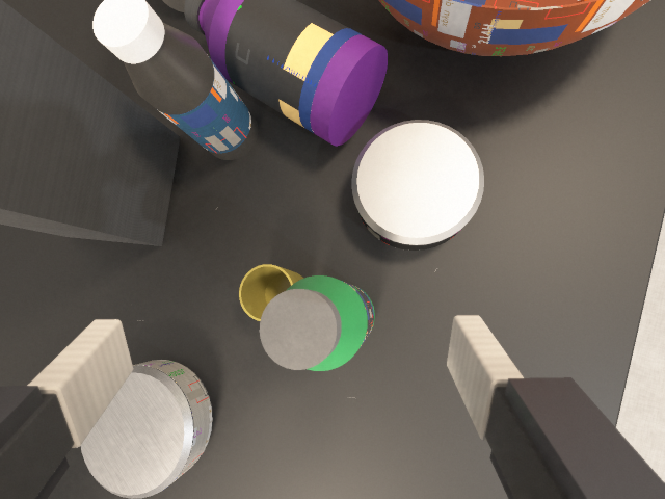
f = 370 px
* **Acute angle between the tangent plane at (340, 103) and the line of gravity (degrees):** 1
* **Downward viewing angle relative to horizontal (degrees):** 78
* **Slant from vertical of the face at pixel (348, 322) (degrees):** 20
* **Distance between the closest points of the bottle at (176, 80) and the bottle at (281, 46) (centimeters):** 0.4
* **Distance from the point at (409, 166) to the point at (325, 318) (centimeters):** 13.9
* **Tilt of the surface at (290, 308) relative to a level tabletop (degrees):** 0
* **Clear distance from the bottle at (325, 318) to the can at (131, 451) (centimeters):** 9.3
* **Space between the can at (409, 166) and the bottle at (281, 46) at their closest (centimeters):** 2.1
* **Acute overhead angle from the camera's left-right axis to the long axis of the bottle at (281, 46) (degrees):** 35
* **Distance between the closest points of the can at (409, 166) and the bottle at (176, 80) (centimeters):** 9.0
